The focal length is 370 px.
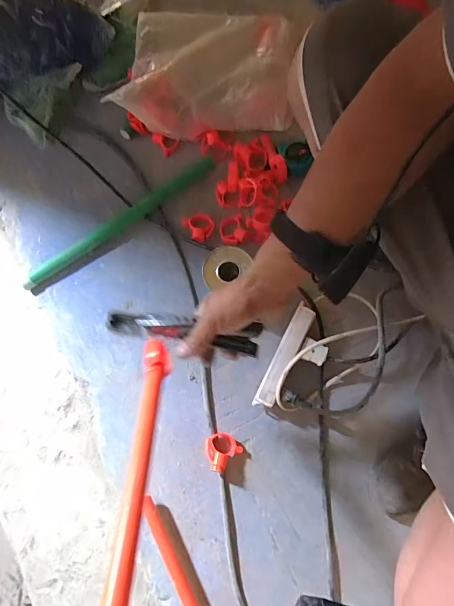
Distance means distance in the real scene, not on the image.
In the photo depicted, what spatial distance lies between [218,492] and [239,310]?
1.235 ft

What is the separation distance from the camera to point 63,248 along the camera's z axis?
69.6 centimetres

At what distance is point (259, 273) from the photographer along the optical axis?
37.9cm

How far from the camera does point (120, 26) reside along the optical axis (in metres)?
0.736

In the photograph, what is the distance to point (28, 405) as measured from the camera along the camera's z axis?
67.5 centimetres

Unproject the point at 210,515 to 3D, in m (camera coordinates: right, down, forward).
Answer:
(-0.027, 0.344, 0.598)

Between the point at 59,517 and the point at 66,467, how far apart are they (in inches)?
3.13

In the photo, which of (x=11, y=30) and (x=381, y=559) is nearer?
(x=381, y=559)

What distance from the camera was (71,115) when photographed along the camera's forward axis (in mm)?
731

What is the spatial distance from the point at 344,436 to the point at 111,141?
2.344 feet

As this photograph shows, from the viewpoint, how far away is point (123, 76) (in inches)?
29.48

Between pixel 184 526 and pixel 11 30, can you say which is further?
pixel 11 30

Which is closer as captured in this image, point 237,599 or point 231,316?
point 231,316

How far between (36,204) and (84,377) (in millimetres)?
357

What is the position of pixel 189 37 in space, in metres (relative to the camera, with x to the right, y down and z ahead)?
(-0.079, -0.553, 0.770)

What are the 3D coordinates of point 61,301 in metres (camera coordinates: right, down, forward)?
(-0.304, -0.003, 0.677)

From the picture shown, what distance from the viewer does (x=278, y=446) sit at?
0.614 metres

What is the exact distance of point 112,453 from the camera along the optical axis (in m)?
0.621

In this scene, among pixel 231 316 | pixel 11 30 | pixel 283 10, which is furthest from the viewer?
pixel 283 10

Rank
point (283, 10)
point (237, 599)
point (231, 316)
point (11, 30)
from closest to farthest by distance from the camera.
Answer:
point (231, 316)
point (237, 599)
point (11, 30)
point (283, 10)

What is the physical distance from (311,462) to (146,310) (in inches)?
15.33

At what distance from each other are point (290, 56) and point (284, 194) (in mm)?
247

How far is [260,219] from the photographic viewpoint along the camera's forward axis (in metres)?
0.664
